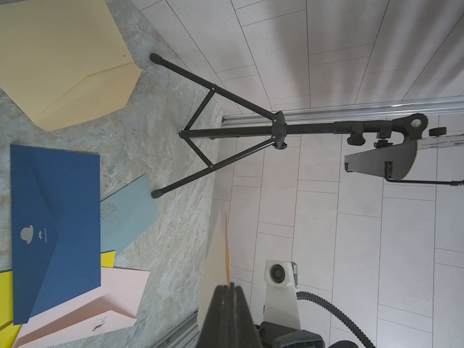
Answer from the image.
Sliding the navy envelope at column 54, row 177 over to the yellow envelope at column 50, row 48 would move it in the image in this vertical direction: up.
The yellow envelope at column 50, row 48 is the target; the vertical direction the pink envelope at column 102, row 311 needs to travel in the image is up.
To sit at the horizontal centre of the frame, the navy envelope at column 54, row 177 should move right.
